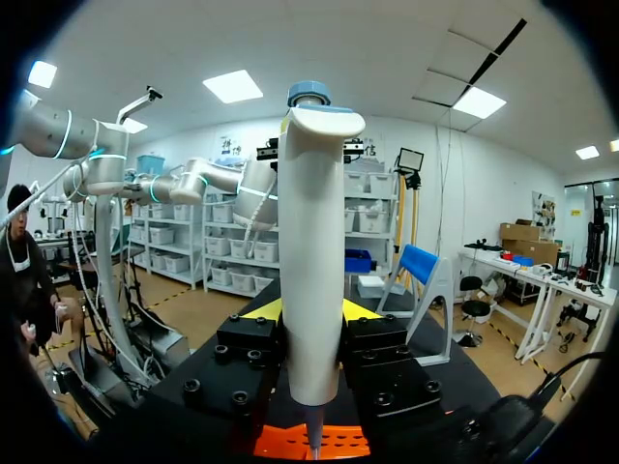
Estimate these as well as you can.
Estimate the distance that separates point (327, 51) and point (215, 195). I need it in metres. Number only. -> 2.39
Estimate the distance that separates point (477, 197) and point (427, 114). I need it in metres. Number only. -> 1.47
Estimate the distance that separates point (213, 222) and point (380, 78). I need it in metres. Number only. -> 2.63
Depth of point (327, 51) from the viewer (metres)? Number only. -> 1.36
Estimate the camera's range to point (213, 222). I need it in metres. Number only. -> 2.40
